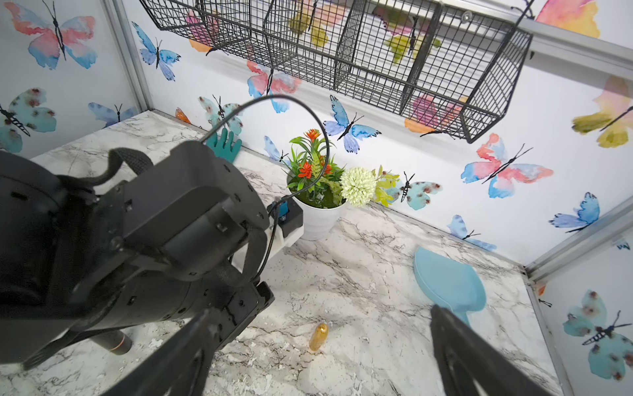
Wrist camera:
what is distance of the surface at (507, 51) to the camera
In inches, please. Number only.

12.3

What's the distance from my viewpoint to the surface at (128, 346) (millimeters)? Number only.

289

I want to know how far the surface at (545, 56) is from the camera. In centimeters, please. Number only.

35.2

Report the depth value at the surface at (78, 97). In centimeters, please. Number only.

55.1

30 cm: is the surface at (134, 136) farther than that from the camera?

Yes.

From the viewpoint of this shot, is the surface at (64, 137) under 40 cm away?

No.

